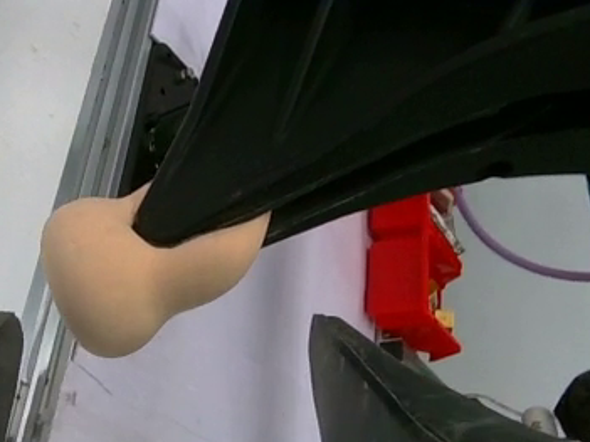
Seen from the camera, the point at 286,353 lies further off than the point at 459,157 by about 48.1 cm.
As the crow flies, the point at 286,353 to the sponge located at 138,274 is 50.9 cm.
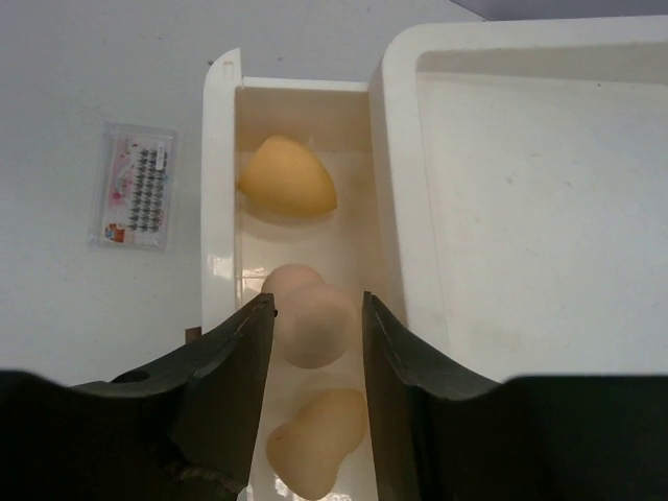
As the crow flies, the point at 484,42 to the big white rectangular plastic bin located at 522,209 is 7.7 cm.
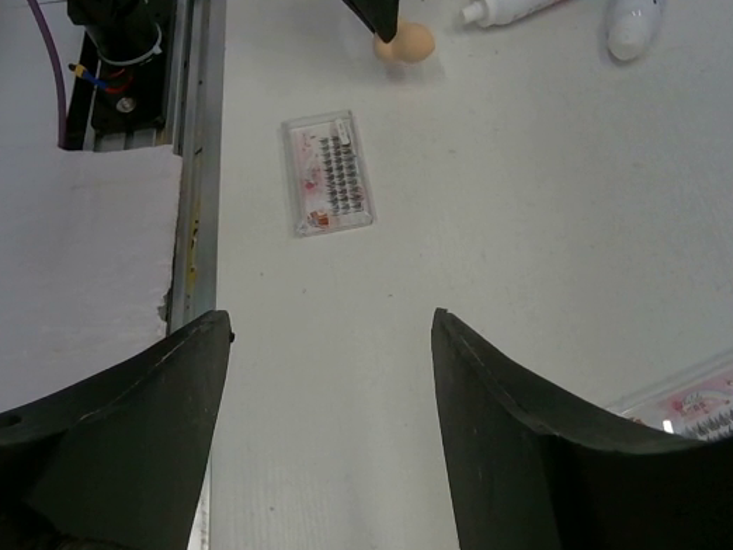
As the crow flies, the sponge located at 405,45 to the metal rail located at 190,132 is 21.2 cm.
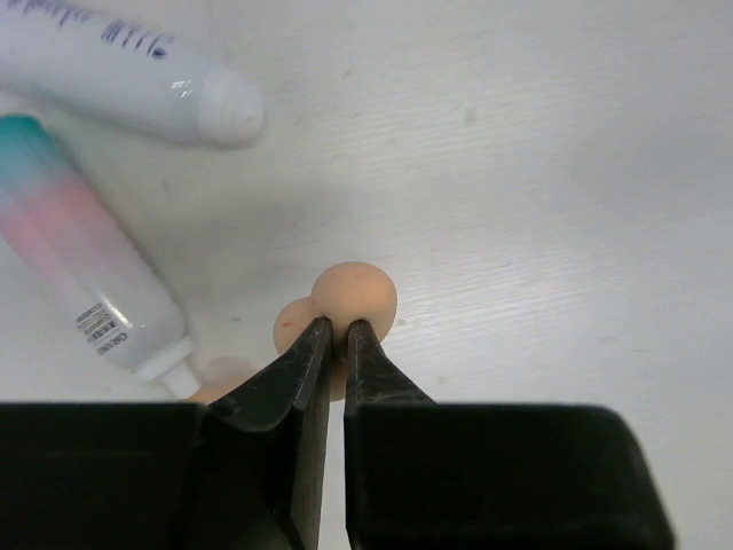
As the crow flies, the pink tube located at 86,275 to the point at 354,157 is 14.5 cm.
